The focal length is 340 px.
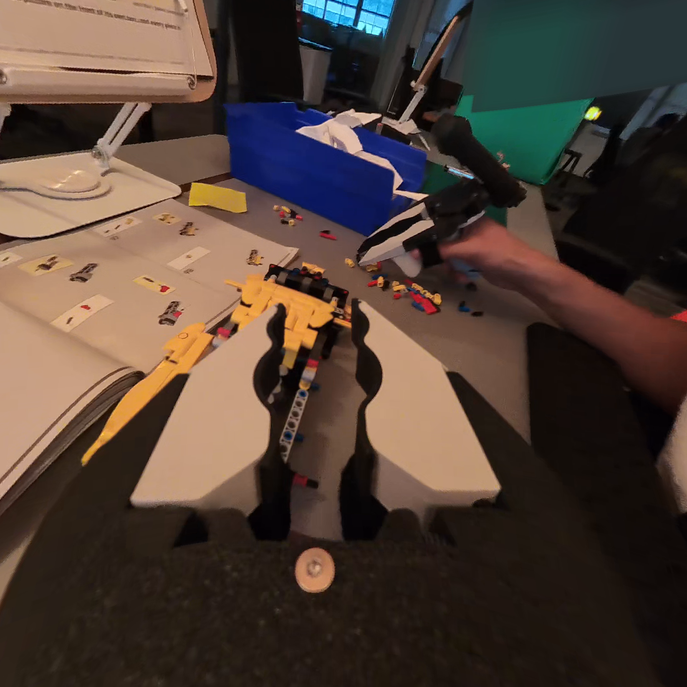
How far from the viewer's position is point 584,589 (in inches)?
2.15

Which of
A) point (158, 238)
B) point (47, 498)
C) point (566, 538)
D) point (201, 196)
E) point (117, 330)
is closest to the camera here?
point (566, 538)

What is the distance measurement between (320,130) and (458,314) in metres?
0.357

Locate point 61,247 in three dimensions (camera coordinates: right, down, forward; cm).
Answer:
(-26.9, -9.2, 30.0)

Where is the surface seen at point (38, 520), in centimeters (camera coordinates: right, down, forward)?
(-15.4, 8.8, 16.1)

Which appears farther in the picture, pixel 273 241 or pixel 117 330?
pixel 273 241

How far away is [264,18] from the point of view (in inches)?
44.82

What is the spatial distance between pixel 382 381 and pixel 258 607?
5.8cm

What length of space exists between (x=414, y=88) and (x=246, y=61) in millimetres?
637

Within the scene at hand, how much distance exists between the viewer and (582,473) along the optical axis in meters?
0.263

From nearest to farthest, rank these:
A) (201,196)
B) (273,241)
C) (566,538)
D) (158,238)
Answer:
(566,538), (158,238), (273,241), (201,196)

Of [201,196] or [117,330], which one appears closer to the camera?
[117,330]

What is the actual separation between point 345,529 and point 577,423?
0.227m

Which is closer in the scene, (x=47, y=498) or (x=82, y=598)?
(x=82, y=598)

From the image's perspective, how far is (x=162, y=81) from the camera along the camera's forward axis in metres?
0.325

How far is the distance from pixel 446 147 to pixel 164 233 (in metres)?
0.320

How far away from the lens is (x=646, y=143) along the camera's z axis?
3.541 m

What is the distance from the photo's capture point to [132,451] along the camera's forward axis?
6.9 cm

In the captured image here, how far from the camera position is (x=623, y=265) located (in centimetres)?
90.2

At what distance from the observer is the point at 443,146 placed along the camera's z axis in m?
0.346

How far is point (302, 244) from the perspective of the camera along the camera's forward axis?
44.7cm

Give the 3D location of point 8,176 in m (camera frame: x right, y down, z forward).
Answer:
(-0.386, -0.192, 0.357)

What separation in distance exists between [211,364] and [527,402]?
1.080 ft
